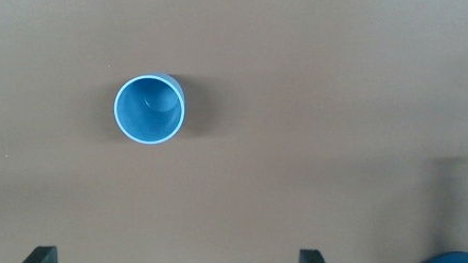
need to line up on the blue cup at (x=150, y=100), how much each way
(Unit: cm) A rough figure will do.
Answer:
left: 6, then up: 3
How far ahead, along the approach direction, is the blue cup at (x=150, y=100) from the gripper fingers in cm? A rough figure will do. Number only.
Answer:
40
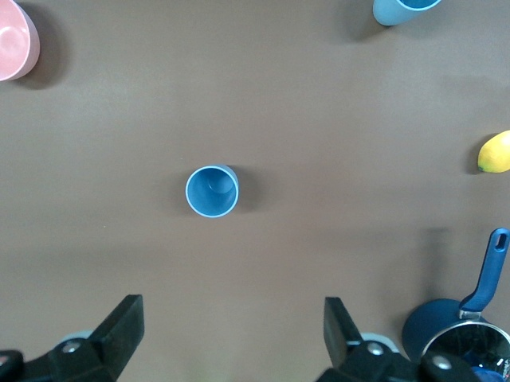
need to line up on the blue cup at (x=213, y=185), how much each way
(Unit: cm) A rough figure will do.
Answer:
left: 6, then up: 3
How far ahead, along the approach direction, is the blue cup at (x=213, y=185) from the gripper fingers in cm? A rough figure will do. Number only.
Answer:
40
